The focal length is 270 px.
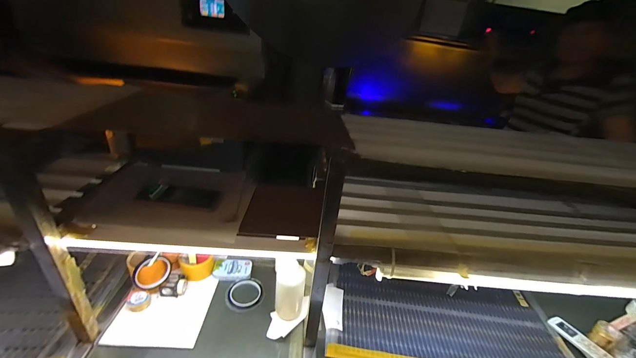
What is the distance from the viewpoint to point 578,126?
1.37 meters

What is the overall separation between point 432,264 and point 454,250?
0.06 m

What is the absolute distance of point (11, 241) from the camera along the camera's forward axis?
48.7cm

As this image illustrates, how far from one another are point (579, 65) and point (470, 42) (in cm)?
96.4

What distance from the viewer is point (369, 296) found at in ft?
2.73

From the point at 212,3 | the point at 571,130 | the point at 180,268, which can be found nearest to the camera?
the point at 180,268

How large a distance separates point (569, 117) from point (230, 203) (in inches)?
66.65

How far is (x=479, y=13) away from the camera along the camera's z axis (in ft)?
6.96

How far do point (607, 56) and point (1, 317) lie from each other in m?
2.32

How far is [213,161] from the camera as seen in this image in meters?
1.36

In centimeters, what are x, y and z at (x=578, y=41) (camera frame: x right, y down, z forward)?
(121.3, -63.9, 127.7)

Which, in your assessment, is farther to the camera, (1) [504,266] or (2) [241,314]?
(2) [241,314]

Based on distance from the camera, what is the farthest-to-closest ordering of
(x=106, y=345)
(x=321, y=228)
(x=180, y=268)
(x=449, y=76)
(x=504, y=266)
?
(x=449, y=76), (x=180, y=268), (x=106, y=345), (x=504, y=266), (x=321, y=228)

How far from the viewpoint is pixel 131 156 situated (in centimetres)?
76.5

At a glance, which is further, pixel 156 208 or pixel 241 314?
pixel 241 314

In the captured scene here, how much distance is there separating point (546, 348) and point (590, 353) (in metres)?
0.12

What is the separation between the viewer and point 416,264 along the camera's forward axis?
0.55 m

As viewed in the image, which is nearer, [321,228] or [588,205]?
[321,228]

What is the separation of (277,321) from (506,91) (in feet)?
5.83

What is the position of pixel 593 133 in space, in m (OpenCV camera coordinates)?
(1.343, -0.222, 1.339)

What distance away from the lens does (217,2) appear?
182.4cm

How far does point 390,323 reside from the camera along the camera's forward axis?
0.76m

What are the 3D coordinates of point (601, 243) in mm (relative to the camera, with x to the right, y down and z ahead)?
(660, 151, 640)
